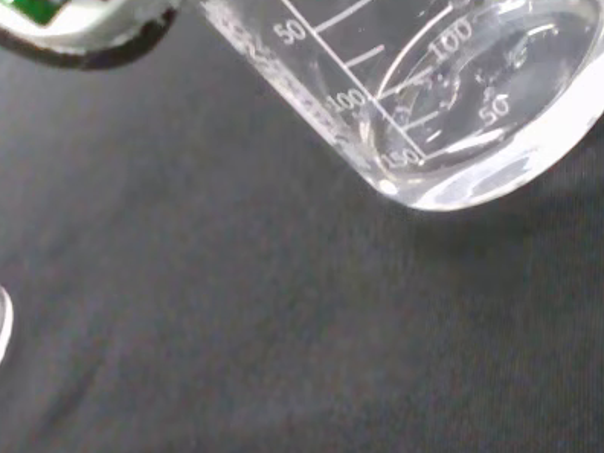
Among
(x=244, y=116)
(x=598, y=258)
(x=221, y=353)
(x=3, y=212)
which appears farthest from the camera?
(x=3, y=212)

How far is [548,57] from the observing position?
0.164 meters

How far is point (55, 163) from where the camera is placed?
34.5cm

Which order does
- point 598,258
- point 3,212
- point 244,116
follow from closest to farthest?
point 598,258 → point 244,116 → point 3,212

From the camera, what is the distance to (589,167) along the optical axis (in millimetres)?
172

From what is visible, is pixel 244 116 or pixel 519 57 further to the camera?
pixel 244 116

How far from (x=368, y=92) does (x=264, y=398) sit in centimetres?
6.8

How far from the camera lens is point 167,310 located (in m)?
0.237

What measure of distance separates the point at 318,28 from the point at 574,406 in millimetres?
74

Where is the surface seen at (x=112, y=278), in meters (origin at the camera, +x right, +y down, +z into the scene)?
(-0.054, 0.015, 0.266)

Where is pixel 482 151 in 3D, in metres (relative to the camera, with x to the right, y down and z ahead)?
(0.033, -0.014, 0.172)

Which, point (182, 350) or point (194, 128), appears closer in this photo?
point (182, 350)

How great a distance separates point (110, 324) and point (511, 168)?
124 millimetres

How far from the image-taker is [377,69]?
0.524 feet

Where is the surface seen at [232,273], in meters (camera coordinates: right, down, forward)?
(-0.017, 0.012, 0.228)

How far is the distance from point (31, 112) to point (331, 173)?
21.2cm

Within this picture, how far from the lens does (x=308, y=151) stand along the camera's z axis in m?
0.239

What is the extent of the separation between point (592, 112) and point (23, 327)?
0.183 m

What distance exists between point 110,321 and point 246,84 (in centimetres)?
8.3

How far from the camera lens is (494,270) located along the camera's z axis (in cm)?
17.2

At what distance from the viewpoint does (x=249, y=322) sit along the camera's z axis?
0.693 ft

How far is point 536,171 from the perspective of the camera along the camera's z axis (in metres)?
0.176

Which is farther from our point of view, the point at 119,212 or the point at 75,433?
the point at 119,212
